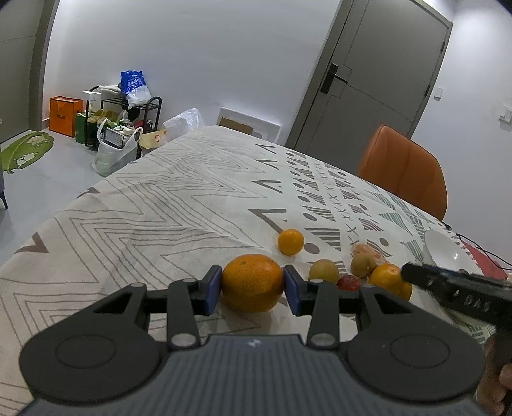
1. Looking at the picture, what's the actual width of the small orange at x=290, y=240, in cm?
Approximately 2.5 centimeters.
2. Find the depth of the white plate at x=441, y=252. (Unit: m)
It's about 0.316 meters away.
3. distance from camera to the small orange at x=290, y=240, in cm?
22.0 centimeters, roughly.
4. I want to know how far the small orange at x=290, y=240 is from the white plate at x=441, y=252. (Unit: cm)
It comes to 31.2 centimeters.
